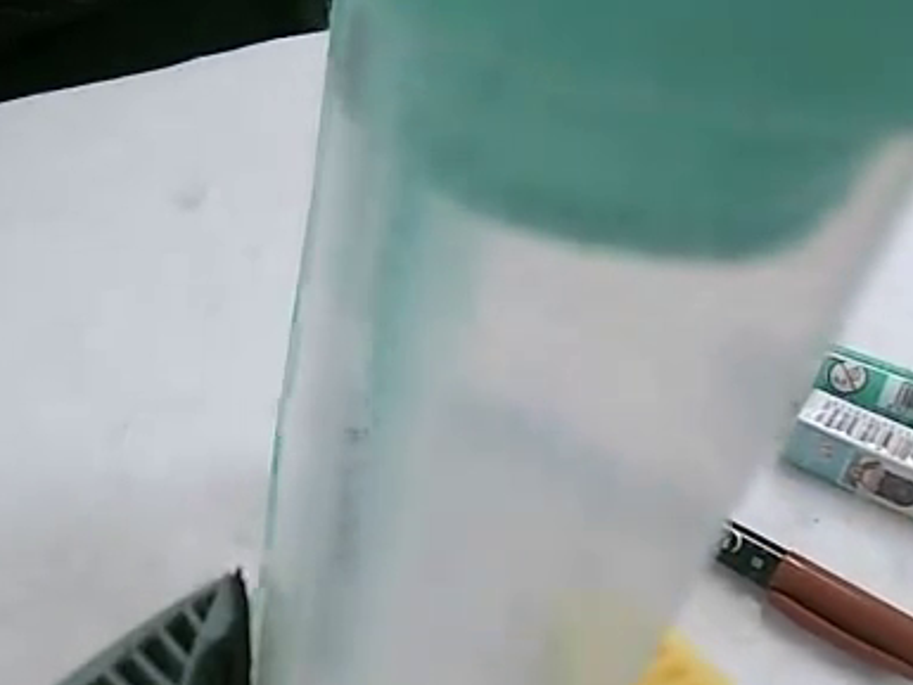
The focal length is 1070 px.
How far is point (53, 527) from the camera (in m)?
0.294
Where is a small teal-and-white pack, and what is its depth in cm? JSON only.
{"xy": [907, 453], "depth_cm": 27.8}
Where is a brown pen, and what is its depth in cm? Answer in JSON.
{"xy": [840, 605], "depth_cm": 25.1}
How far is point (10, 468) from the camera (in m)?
0.311
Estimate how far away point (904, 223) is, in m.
0.359
